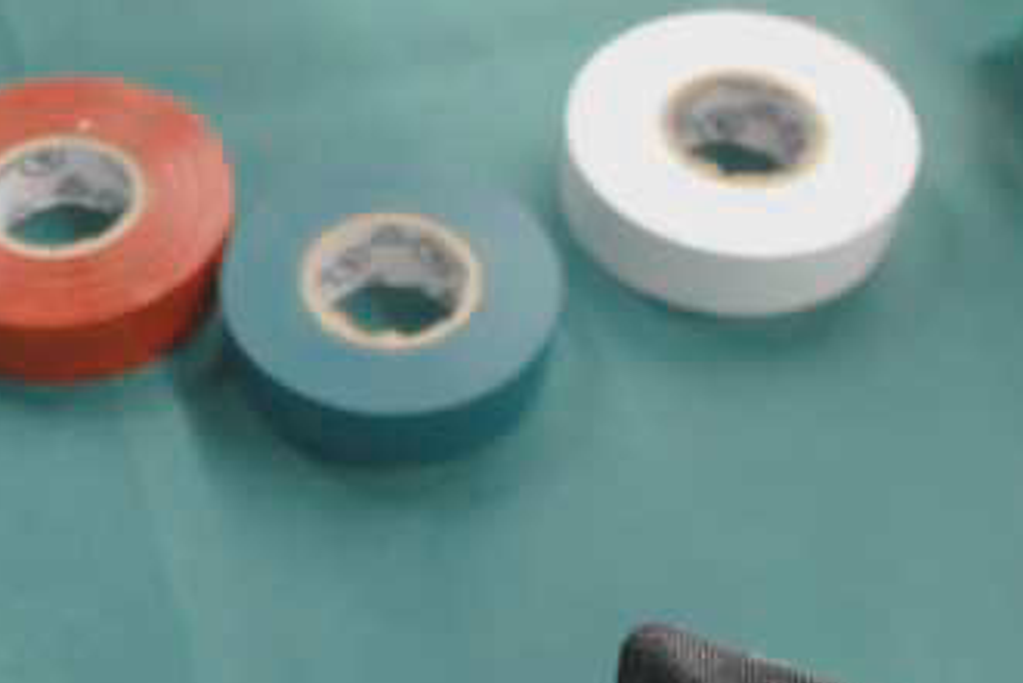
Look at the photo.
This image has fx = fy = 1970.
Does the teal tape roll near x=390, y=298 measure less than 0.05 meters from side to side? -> No.
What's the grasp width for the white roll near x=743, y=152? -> 0.075 meters.
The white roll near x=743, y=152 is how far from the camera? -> 0.454 meters.
